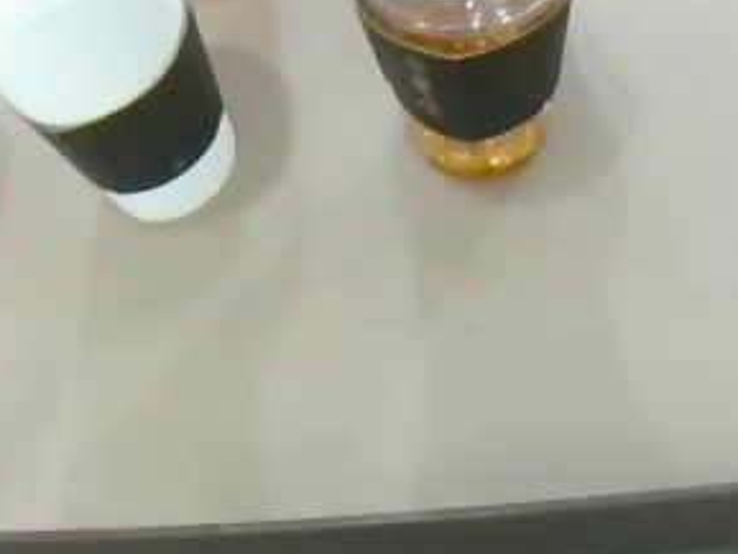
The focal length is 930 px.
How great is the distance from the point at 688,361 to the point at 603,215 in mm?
69

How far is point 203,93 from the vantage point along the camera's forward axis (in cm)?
34.7

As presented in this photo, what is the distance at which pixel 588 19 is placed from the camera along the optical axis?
0.40 m

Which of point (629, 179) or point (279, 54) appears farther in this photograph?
point (279, 54)

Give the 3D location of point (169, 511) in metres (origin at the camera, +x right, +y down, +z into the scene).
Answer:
(-0.078, 0.089, 0.343)

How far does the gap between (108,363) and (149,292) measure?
0.04 metres

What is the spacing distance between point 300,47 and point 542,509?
23.9 centimetres

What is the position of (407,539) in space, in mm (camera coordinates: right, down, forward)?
(12, 89, 307)

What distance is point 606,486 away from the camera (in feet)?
1.05

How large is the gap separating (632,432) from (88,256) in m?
0.24

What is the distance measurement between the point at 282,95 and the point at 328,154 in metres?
0.04

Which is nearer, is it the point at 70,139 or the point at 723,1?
the point at 70,139

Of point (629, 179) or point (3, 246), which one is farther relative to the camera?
point (3, 246)

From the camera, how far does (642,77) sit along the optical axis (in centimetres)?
38.6

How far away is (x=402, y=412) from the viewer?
1.130 feet

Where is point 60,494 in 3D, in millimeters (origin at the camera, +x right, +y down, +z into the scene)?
(-126, 85, 354)

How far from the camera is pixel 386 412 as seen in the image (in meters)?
0.34

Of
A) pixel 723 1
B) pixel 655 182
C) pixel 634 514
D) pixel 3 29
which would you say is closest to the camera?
pixel 3 29

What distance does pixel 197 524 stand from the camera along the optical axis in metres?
0.32

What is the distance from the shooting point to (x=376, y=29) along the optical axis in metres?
0.29

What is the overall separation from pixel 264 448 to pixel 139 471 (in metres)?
0.05

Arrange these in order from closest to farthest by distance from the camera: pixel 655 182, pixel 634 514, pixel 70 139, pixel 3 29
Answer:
pixel 3 29, pixel 634 514, pixel 70 139, pixel 655 182

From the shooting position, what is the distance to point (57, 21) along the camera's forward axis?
0.26m
